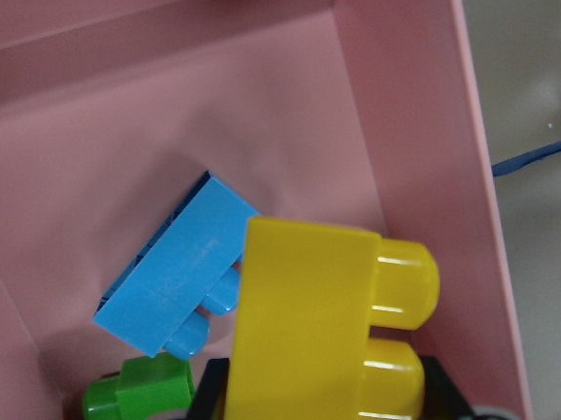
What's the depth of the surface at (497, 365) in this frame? 0.230 m
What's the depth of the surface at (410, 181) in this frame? 0.248 m
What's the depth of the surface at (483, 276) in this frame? 0.214 m
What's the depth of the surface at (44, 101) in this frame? 0.233 m
